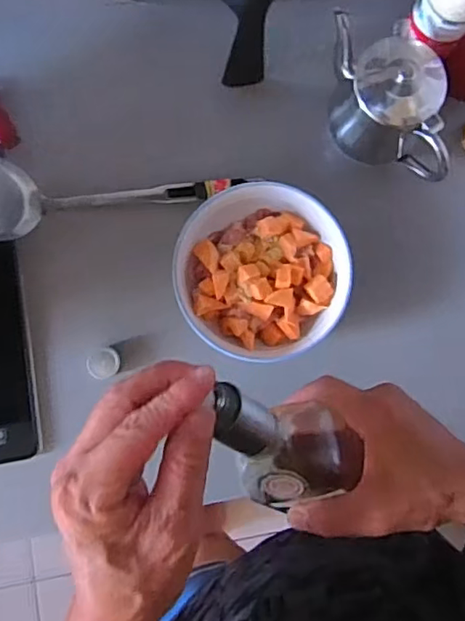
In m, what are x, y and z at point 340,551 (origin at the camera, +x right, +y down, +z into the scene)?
(0.095, 0.207, 0.504)

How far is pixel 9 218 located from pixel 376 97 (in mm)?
398

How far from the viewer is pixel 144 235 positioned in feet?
2.121

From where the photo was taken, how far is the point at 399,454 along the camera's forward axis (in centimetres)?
36.5

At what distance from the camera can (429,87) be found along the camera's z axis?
1.815 feet

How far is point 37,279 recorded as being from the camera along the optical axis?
2.108 feet

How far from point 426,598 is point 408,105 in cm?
44.6

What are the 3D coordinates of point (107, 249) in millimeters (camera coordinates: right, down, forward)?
(-140, -72, 647)

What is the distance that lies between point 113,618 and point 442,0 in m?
0.589

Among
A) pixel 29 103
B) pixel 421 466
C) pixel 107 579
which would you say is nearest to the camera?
pixel 107 579

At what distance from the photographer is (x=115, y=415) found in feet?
1.000

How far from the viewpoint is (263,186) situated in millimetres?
584

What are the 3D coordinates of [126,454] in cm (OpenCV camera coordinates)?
(-5.0, 6.8, 28.3)

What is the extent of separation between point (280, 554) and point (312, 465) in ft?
0.745

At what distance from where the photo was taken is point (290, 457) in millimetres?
362

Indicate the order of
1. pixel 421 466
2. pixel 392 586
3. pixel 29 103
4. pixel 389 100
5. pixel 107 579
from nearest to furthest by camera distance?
pixel 107 579 < pixel 421 466 < pixel 392 586 < pixel 389 100 < pixel 29 103

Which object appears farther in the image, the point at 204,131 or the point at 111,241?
the point at 204,131

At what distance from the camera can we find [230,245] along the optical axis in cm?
61.1

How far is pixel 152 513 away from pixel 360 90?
44.7cm

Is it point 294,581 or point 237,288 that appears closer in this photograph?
point 294,581

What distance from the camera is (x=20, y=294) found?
639 millimetres

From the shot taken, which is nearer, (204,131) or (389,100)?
(389,100)

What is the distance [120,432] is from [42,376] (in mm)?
372
